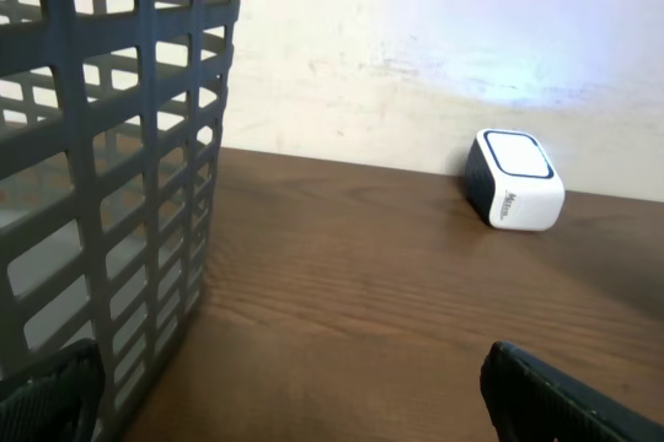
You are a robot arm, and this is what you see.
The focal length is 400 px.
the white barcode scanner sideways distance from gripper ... right: 26 cm
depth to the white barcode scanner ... 45 cm
